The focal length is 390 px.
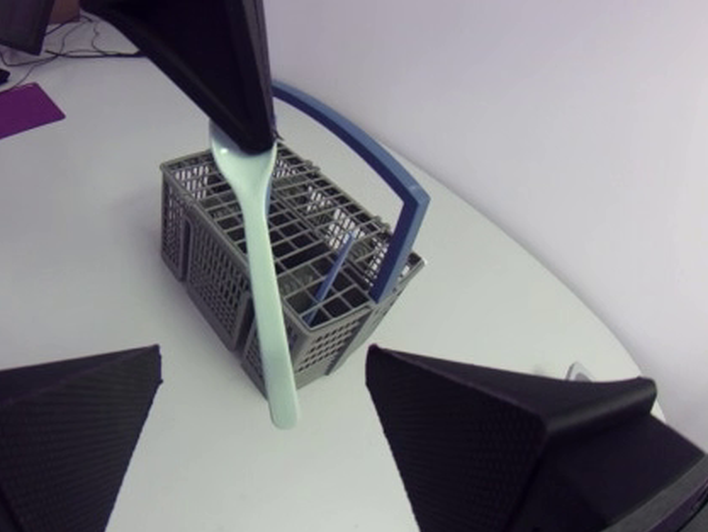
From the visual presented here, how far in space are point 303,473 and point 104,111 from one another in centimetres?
67.6

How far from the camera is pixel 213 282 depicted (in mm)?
317

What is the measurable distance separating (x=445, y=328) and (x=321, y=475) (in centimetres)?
24.8

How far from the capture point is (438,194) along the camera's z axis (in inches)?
28.83

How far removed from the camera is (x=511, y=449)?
54 mm

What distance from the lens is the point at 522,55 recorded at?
0.575m

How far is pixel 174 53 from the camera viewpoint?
0.329 ft

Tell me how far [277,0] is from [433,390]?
1013 millimetres

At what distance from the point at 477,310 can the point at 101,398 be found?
1.695ft

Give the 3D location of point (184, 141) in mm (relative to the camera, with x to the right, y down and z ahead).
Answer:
(-272, -206, 565)

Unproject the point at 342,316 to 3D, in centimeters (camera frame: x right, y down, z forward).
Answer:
(-0.8, 3.5, 26.3)

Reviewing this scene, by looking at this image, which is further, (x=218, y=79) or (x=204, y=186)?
(x=204, y=186)

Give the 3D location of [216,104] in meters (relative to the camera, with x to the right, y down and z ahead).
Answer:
(-0.043, -0.053, 0.113)

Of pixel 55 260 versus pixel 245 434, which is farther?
pixel 55 260

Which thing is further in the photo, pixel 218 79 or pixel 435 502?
pixel 218 79

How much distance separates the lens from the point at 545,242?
0.700 meters

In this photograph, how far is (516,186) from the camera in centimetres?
69.3

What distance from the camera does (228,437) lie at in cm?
28.5

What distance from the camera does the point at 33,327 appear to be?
0.873 feet

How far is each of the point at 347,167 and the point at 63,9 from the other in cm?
186.4

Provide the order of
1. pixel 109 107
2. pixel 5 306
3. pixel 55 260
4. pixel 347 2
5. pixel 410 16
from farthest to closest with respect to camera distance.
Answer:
pixel 347 2, pixel 410 16, pixel 109 107, pixel 55 260, pixel 5 306

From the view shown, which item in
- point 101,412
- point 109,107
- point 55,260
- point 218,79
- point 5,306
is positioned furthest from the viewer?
point 109,107

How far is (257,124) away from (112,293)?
30.4 centimetres
